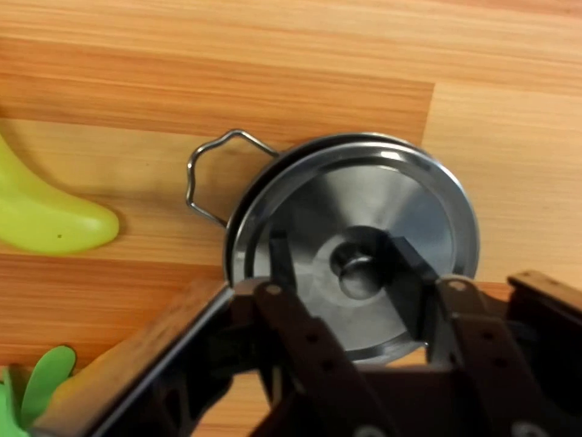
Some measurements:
Question: What is the depth separation between the spot at (x=311, y=343) and the spot at (x=109, y=192), the farther of the two, in centimeters? Tell me briefly.
Answer: Around 9 cm deeper.

Question: Tell me if the spot at (x=26, y=129) is nearer to the camera than 7 cm. True or false?
Answer: false

Question: Measure the straight-line distance from the spot at (x=109, y=192) to the spot at (x=494, y=398). Use centimeters. Tell me briefly.
Answer: Roughly 16 cm.

Question: How far does the spot at (x=494, y=398) lie from the point of view of this shot, in centimeters? Tell me briefly.
Answer: The depth is 8 cm.

Question: What's the distance to the spot at (x=508, y=23) from the camera position, in centimeters? Tell me briefly.
Answer: That's 18 cm.

Question: Report the depth value at the spot at (x=518, y=237). Use centimeters. Tell me briefly.
Answer: About 22 cm.

Question: What's the camera depth reading for the spot at (x=219, y=163), in centimeters? Tell me briefly.
Answer: I'd say 19 cm.

Question: Could you work out the distance between the spot at (x=518, y=237) and the spot at (x=508, y=23), in centimeters? Tell me briefly.
Answer: Around 10 cm, point to point.

